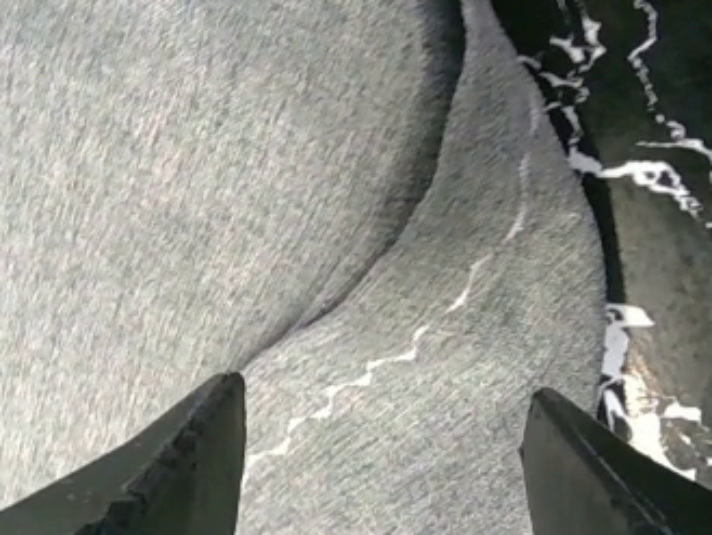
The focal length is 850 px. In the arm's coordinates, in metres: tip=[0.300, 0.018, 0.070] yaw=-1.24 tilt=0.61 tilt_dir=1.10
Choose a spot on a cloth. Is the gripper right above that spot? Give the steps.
Cloth: at (191, 113)
Spot straight below the gripper: (477, 288)
Offset right in the picture ≈ -0.079 m
Offset up in the picture ≈ 0.030 m
Picture right, in the arm's axes = (cos(yaw), sin(yaw)) = (cos(-1.24), sin(-1.24)) = (0.325, -0.946)
Picture up, in the arm's axes = (-sin(yaw), cos(yaw)) = (0.946, 0.325)
Move = offset right × picture right + offset up × picture up = -0.079 × (0.325, -0.946) + 0.030 × (0.946, 0.325) = (0.003, 0.084) m
Target = tip + move = (0.300, 0.018) + (0.003, 0.084) = (0.303, 0.102) m
Length of the move = √(0.003² + 0.084²) = 0.084 m
Lined up (within 0.02 m)? 0.084 ≥ 0.02, so no
